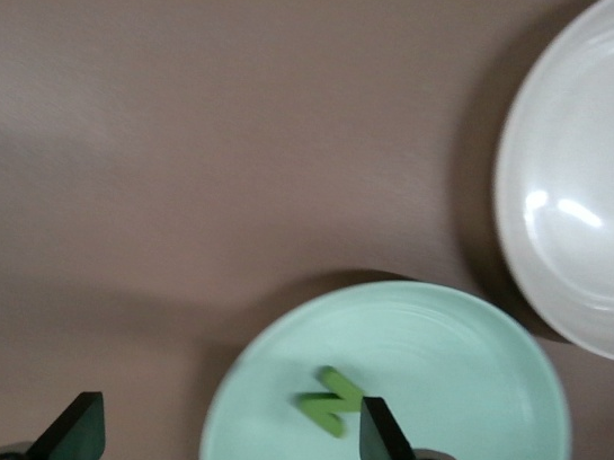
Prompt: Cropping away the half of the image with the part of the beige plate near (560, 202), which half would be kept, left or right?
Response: left

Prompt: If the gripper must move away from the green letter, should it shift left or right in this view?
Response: left

